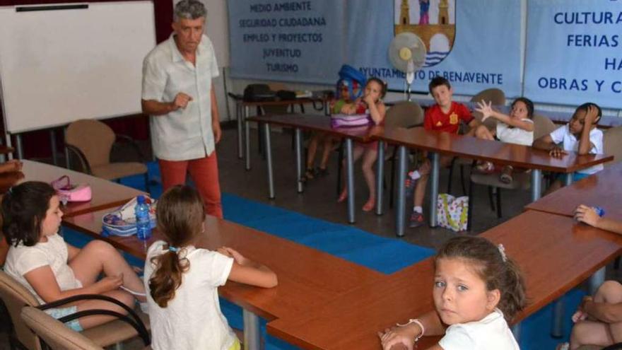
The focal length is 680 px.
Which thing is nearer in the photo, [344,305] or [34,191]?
[344,305]

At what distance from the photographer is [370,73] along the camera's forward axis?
777 cm

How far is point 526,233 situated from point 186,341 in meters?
1.37

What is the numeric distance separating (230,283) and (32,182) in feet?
3.10

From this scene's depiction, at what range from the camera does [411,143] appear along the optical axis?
4.62m

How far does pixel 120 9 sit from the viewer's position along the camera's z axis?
7023mm

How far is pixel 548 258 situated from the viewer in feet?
7.88

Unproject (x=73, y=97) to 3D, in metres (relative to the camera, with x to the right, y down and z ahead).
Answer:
(-2.34, -0.77, 6.76)

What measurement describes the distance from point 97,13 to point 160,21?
195 cm

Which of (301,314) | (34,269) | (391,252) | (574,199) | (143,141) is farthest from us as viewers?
(143,141)

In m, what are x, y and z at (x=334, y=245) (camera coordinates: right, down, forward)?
(0.16, 0.47, 4.60)

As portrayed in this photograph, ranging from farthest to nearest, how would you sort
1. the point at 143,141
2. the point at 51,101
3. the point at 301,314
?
the point at 143,141, the point at 51,101, the point at 301,314

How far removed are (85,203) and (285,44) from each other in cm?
575

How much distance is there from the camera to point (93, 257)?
279cm

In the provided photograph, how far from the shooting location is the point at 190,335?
7.01 feet

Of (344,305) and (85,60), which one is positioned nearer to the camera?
(344,305)

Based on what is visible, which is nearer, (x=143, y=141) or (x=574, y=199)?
(x=574, y=199)

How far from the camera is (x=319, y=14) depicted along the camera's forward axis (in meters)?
8.23

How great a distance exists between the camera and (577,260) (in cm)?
239

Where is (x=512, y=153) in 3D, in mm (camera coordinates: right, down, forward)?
(1220, -133, 4152)

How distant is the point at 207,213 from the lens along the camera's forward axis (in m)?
4.00

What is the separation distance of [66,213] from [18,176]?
87cm

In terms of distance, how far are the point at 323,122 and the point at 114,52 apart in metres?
2.71
